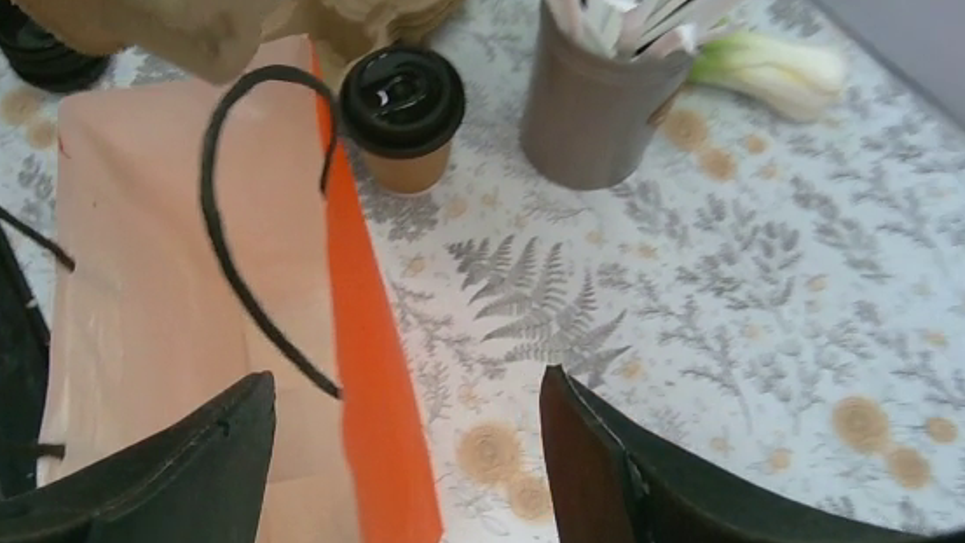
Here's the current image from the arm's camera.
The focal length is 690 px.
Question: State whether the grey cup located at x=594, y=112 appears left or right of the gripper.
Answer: Right.

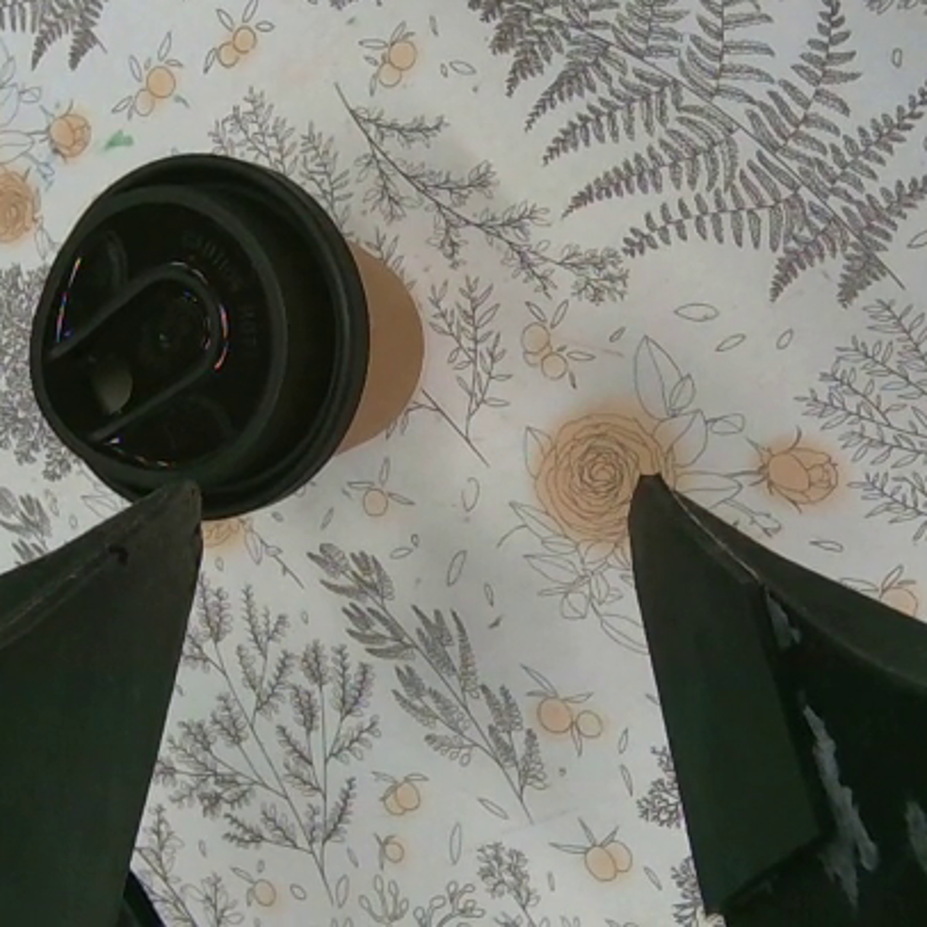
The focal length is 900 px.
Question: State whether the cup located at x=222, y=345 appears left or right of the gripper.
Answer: Left.

